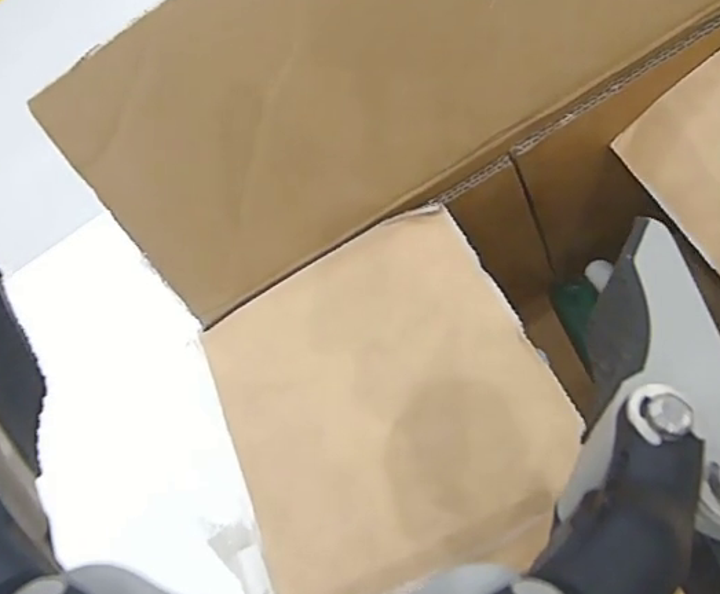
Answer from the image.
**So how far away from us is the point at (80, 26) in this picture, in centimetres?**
166.9

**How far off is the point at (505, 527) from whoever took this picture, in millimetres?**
219

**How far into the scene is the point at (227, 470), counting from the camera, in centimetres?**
44.4

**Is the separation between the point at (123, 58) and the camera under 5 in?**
Nope.

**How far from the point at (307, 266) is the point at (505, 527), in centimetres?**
12.3

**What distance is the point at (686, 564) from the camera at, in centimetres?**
7.9

